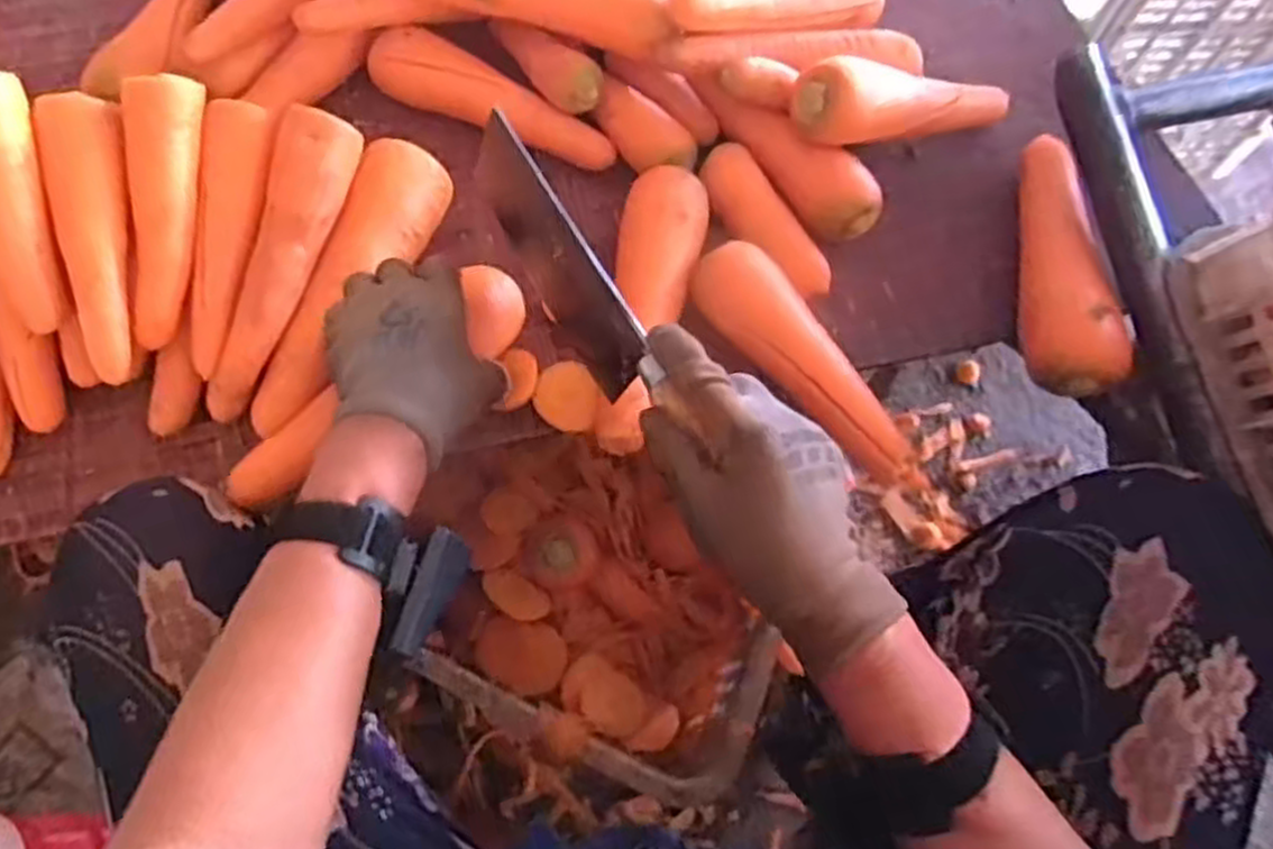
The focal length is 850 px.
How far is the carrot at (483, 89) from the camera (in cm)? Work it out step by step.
Opposite edges: (371, 44), (614, 166)
True size ≈ 21.3 cm
Size in pixels = √((614 - 371)² + (166 - 44)²) = 272 px
Depth = focal length × true size / size in pixels = 850 × 21.3 / 272 = 66.6 cm
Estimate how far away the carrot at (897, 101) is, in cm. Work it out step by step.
Opposite edges: (789, 101), (1008, 101)
True size ≈ 16.2 cm
Size in pixels = 1008 - 789 = 219 px
Depth = focal length × true size / size in pixels = 850 × 16.2 / 219 = 62.9 cm
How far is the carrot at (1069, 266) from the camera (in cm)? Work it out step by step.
Opposite edges: (1025, 148), (1108, 392)
True size ≈ 18.2 cm
Size in pixels = √((1108 - 1025)² + (392 - 148)²) = 258 px
Depth = focal length × true size / size in pixels = 850 × 18.2 / 258 = 60.0 cm
